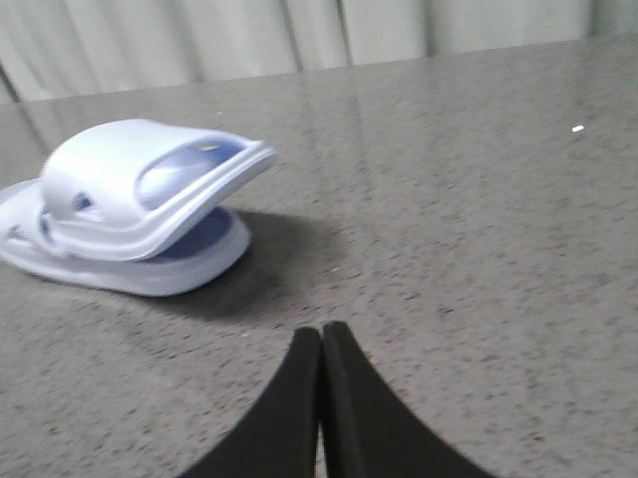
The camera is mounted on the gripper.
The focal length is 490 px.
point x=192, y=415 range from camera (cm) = 22.9
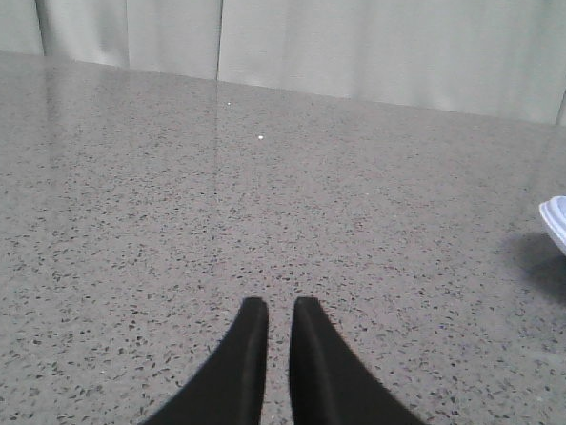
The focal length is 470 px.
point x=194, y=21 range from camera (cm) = 57.9
